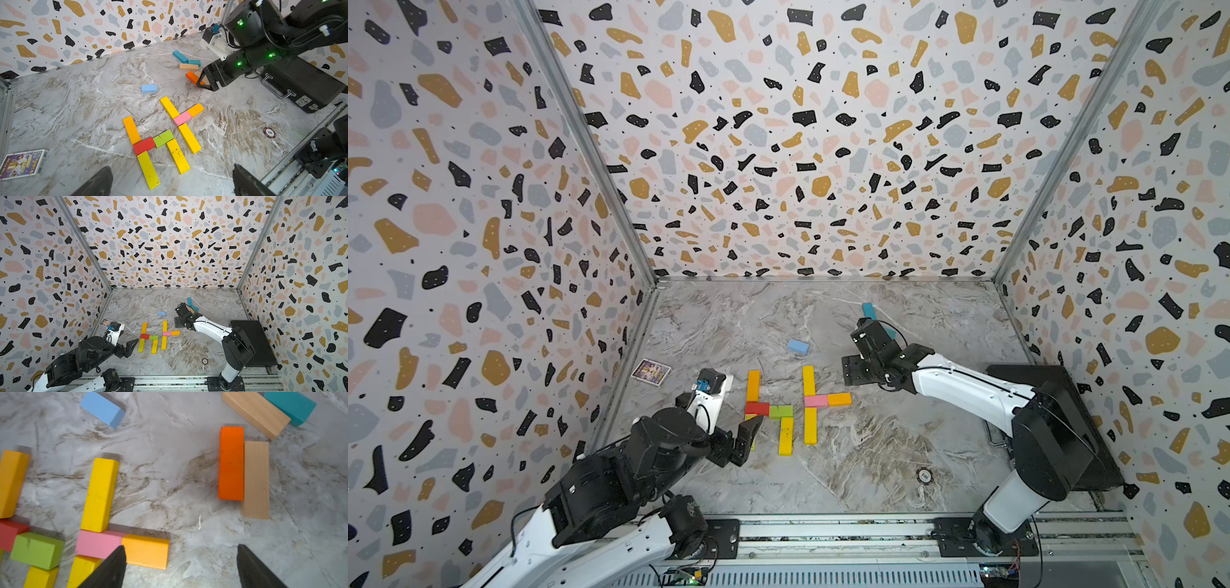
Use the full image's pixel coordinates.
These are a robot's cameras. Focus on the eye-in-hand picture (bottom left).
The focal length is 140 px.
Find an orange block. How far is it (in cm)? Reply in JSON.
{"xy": [230, 463], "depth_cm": 17.9}
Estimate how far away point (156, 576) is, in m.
0.18
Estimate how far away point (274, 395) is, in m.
0.18
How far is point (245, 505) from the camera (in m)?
0.17
